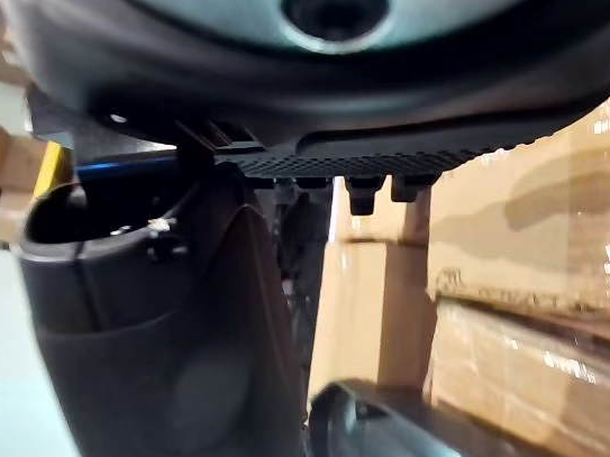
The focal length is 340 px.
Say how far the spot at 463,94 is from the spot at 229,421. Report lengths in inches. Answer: It's about 2.6 in.
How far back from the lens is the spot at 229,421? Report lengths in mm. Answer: About 61 mm.
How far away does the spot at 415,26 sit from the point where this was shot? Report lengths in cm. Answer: Roughly 4.3 cm from the viewpoint.
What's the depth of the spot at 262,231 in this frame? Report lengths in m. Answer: Its depth is about 0.071 m.
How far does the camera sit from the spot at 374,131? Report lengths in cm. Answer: Somewhere near 5.9 cm.
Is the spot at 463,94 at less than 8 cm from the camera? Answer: Yes.
